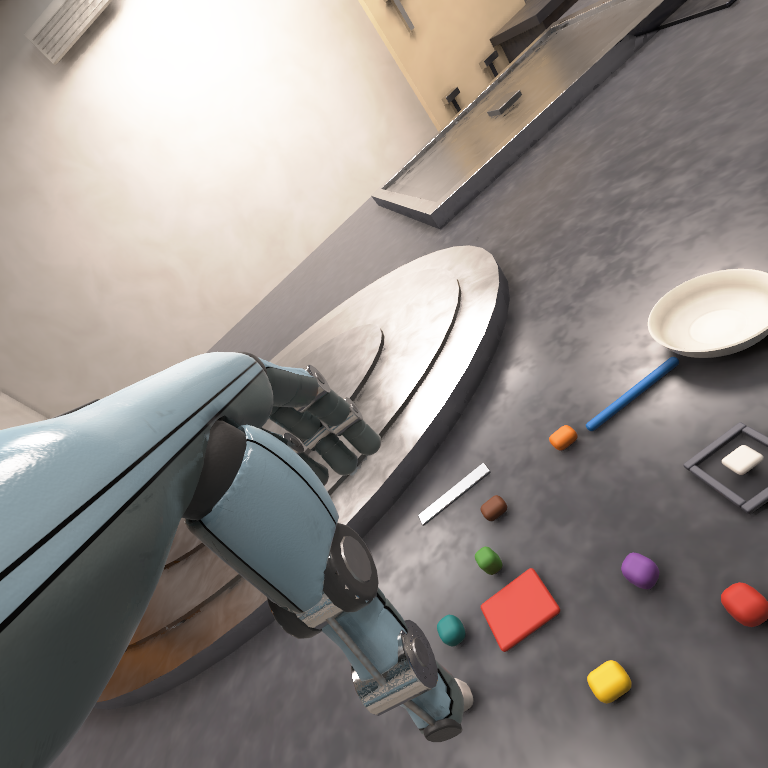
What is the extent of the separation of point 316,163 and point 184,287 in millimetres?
1476

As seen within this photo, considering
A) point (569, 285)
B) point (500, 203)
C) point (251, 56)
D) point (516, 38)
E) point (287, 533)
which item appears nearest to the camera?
point (287, 533)

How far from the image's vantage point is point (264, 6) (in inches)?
113.58

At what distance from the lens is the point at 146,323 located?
3608 millimetres

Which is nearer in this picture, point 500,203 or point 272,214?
point 500,203

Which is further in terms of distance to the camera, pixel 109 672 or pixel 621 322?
pixel 621 322

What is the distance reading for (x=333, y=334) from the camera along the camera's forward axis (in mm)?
1218

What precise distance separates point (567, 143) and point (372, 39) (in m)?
2.747

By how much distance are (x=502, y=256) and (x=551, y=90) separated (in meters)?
0.825

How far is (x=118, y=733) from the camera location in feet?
2.580

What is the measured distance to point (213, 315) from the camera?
3.713 m

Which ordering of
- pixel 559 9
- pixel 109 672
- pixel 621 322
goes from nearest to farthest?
pixel 109 672, pixel 621 322, pixel 559 9

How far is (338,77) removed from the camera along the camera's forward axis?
10.379ft

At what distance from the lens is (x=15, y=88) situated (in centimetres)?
276.8

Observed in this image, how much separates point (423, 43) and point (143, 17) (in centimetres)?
181.9

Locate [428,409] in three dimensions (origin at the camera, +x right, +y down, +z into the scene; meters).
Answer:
(0.076, 0.044, 0.735)

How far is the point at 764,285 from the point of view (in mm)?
505

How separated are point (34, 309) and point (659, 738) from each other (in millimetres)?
4318

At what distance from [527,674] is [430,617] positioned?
13.7 cm

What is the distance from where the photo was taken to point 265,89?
3089 mm

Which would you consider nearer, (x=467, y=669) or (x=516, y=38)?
(x=467, y=669)

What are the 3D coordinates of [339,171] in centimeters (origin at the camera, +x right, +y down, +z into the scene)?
(-35.9, -171.2, 344.7)

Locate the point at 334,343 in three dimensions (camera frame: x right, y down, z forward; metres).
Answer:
(-0.132, -0.108, 1.140)
